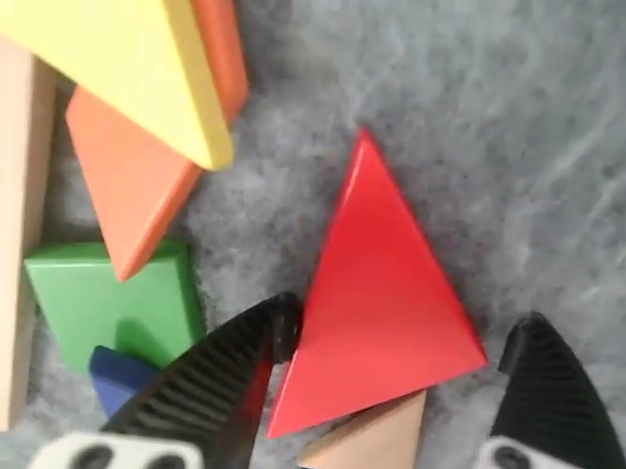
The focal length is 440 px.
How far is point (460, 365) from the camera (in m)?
0.113
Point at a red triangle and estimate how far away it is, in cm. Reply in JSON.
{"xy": [387, 332], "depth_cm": 11.1}
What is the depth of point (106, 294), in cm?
10.5
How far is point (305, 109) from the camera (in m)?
0.090
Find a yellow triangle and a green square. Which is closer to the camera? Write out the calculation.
Yellow triangle: pixel (133, 51), depth ≈ 6.8 cm
Green square: pixel (144, 317), depth ≈ 10.8 cm
Compare the depths: 6.8 < 10.8
Closer: yellow triangle
